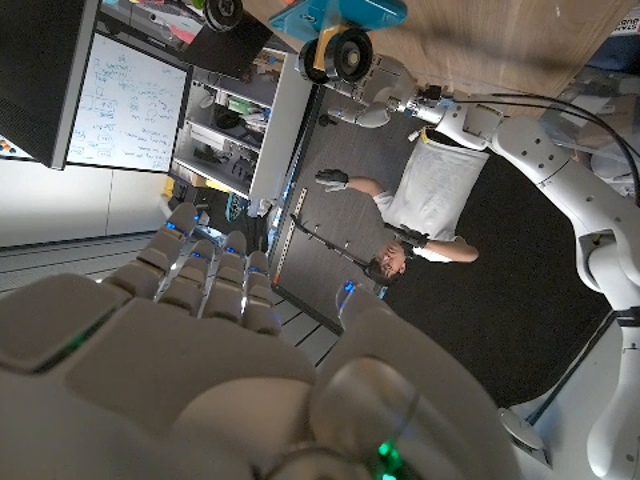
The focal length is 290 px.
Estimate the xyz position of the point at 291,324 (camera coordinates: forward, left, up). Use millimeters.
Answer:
(2407, 247, -644)

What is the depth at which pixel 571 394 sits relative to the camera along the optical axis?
5.861 feet

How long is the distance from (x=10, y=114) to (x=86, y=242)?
2.080m

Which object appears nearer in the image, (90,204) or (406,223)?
(406,223)

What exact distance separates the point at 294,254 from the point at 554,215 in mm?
1741

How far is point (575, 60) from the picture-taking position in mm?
531

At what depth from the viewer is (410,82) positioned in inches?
21.29

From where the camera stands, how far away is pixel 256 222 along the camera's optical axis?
2619 mm

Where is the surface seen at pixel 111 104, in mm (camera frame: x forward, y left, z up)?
(1781, 1362, 817)

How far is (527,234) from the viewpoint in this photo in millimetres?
1950

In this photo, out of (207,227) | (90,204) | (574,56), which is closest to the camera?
(574,56)

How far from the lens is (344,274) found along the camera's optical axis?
8.021ft

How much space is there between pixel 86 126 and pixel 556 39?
223.2cm

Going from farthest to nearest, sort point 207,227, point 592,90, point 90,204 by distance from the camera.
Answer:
1. point 207,227
2. point 90,204
3. point 592,90

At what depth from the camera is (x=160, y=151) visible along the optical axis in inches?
86.46

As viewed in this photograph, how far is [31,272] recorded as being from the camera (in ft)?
5.506

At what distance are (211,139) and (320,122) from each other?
0.869 m

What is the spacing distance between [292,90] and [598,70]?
151.4cm

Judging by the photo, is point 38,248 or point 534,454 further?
point 38,248

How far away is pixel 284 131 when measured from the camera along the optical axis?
216.5 cm

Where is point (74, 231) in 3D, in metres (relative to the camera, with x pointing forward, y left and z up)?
(2.088, 1.933, 0.065)

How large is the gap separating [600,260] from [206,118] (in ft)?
7.969

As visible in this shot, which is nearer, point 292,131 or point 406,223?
point 406,223
